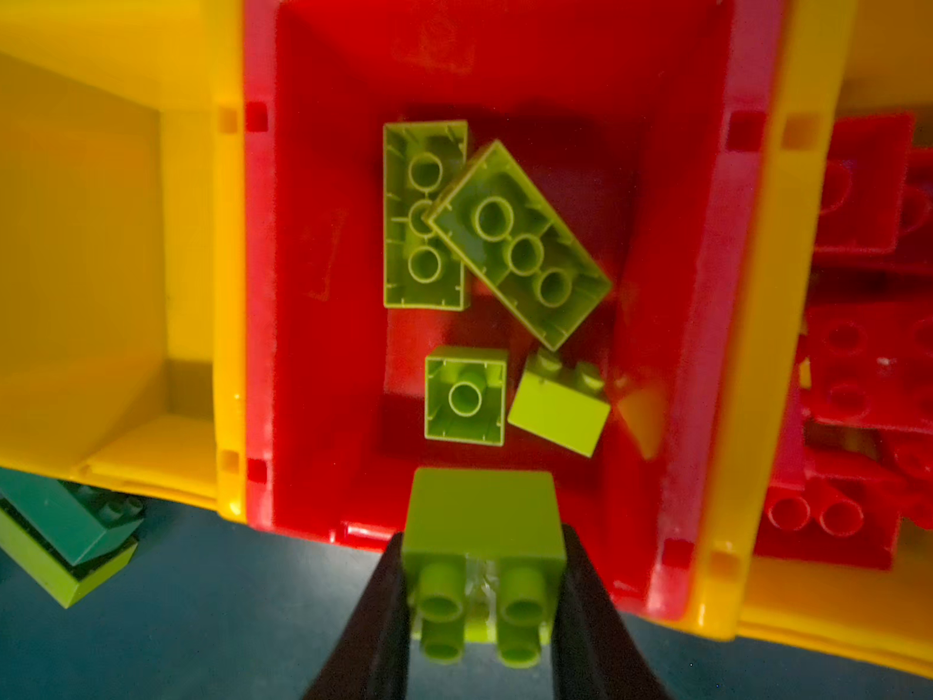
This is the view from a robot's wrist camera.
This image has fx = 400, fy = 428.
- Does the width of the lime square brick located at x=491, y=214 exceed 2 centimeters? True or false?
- True
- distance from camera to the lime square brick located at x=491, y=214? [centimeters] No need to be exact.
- 13 centimeters
